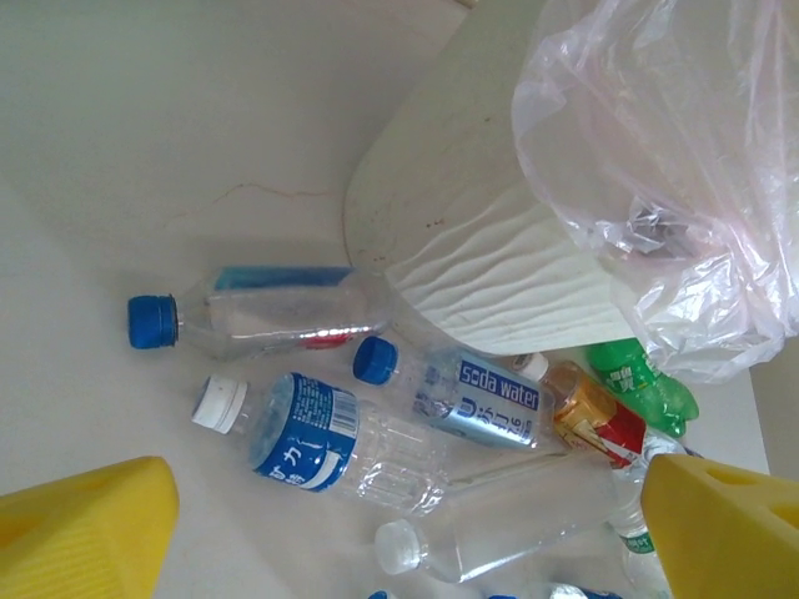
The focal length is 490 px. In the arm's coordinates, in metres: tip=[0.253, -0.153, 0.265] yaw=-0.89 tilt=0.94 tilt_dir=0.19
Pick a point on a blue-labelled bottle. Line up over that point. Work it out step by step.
Blue-labelled bottle: pixel (325, 443)
Spot straight below the gripper: (186, 477)
Gap right in the picture ≈ 0.061 m
Gap up in the picture ≈ 0.019 m
Picture right, in the arm's axes = (cos(yaw), sin(yaw)) = (cos(-0.89), sin(-0.89)) = (0.629, -0.777)
Picture up, in the arm's axes = (-sin(yaw), cos(yaw)) = (0.777, 0.629)
Move = gap right × picture right + gap up × picture up = 0.061 × (0.629, -0.777) + 0.019 × (0.777, 0.629) = (0.053, -0.035) m
New position = tip + move = (0.253, -0.153) + (0.053, -0.035) = (0.306, -0.188) m
Distance to move = √(0.053² + (-0.035)²) = 0.064 m
Already lined up (within 0.02 m)? 0.064 ≥ 0.02, so no
